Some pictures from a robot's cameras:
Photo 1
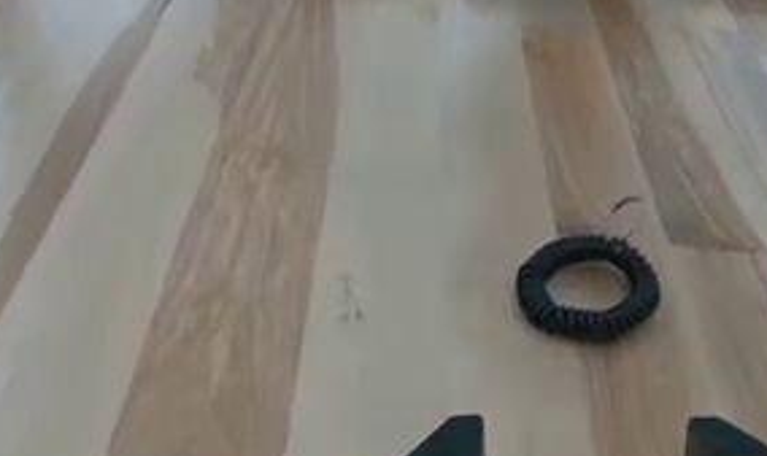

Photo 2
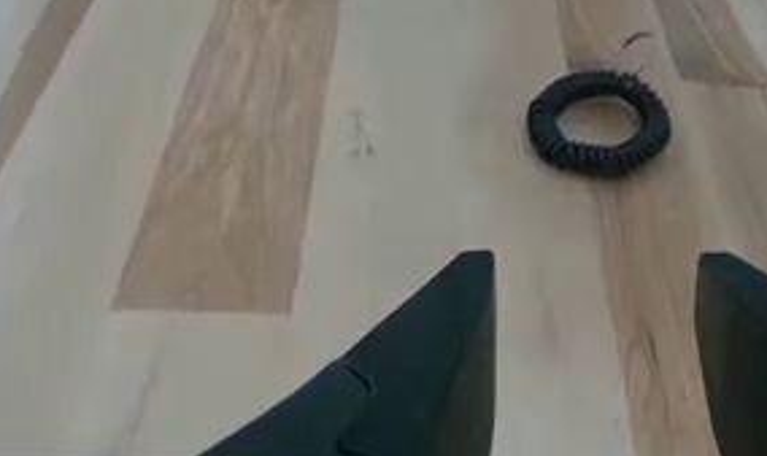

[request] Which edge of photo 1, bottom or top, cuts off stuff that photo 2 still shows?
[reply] bottom
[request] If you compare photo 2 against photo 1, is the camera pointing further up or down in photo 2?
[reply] down
